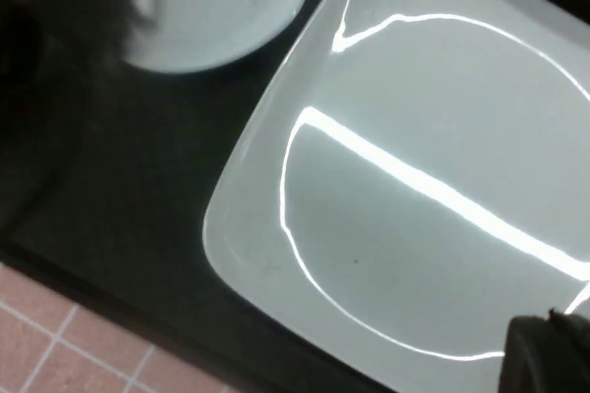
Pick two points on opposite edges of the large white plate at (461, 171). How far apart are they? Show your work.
Physical size: about 24.8 cm
Edges: (354, 367), (557, 8)
Size in pixels = sqrt((557 - 354)^2 + (367 - 8)^2) = 412 px
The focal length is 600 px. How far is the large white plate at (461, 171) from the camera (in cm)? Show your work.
Distance from the camera = focal length * physical size / size in pixels = 600 * 24.8 / 412 = 36.1 cm
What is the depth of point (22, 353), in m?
0.336
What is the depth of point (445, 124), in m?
0.363
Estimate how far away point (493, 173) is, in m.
0.364
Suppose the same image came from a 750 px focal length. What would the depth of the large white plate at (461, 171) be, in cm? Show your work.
Distance from the camera = focal length * physical size / size in pixels = 750 * 24.8 / 412 = 45.1 cm
